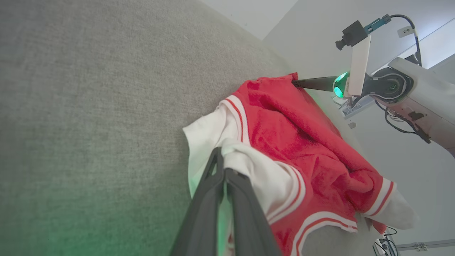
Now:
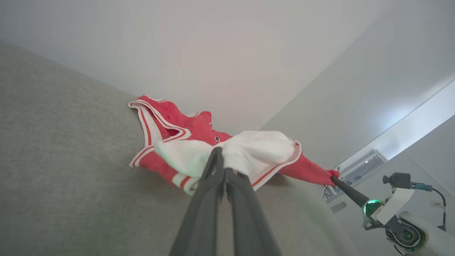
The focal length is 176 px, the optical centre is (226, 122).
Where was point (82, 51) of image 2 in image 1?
out of view
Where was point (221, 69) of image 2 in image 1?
out of view
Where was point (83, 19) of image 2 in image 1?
out of view
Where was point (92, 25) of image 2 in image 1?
out of view
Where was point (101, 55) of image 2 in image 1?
out of view
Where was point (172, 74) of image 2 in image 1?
out of view
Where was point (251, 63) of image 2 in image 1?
out of view
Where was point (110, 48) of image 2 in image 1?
out of view
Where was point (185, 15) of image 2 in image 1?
out of view
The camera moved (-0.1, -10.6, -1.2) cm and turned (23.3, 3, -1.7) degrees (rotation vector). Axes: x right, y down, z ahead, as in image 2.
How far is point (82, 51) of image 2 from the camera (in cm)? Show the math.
Match in image 1: out of view, so can't triangulate
Depth: about 35.8 cm
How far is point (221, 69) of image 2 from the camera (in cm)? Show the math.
Match in image 1: out of view, so can't triangulate
Depth: about 49.1 cm
